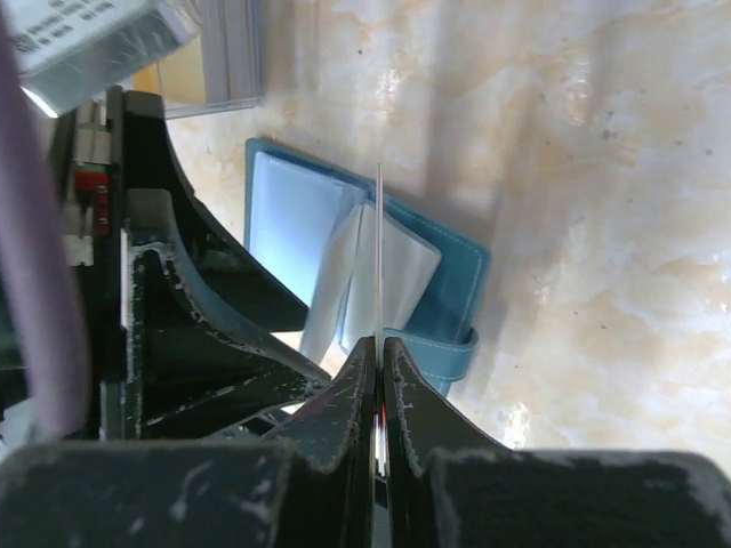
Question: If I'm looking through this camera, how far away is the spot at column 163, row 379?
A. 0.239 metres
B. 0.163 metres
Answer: B.

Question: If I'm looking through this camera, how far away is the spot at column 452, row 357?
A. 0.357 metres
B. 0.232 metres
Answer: B.

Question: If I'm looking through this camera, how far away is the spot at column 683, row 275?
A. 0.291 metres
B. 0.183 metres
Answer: B.

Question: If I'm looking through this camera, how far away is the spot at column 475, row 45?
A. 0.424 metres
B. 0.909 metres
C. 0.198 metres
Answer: C.

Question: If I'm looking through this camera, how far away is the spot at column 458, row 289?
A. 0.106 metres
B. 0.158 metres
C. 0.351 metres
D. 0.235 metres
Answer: D.

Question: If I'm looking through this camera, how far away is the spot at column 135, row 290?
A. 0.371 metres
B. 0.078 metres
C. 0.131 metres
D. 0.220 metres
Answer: C.

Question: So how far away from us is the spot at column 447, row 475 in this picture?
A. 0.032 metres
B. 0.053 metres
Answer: A.

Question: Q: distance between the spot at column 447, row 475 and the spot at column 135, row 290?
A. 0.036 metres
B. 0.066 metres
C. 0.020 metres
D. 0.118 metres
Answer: D.

